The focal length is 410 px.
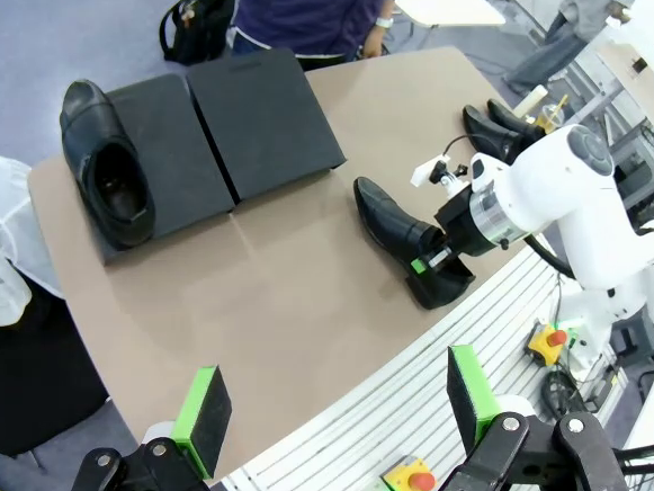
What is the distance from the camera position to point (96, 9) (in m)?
1.947

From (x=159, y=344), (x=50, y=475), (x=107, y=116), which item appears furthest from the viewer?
(x=50, y=475)

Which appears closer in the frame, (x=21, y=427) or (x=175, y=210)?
(x=175, y=210)

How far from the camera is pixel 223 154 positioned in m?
0.617

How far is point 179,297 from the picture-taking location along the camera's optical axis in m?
0.589

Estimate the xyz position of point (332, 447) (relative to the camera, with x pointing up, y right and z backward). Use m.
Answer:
(-0.375, 0.010, -0.698)

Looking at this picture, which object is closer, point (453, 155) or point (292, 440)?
point (292, 440)

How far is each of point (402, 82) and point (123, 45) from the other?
5.802 feet

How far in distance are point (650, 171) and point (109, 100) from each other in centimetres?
299.3

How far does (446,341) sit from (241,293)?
1.589 ft

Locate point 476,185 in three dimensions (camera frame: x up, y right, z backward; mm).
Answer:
(78, 192, -498)

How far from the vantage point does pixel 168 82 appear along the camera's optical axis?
23.37 inches

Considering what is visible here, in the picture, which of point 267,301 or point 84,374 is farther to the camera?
point 84,374

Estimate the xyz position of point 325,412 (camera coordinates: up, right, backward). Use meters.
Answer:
(-0.313, -0.003, -0.724)

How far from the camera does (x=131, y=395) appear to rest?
507mm

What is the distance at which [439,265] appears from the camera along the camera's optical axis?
2.042ft

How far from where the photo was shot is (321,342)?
63.3cm

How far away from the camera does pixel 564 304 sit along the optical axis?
966mm

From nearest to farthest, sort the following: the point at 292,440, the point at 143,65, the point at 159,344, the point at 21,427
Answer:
the point at 159,344
the point at 292,440
the point at 21,427
the point at 143,65

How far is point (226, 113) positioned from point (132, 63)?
168.9 cm

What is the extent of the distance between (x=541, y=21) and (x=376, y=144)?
3.870 metres

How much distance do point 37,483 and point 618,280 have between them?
169.2 cm

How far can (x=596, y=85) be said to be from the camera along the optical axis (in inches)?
129.26
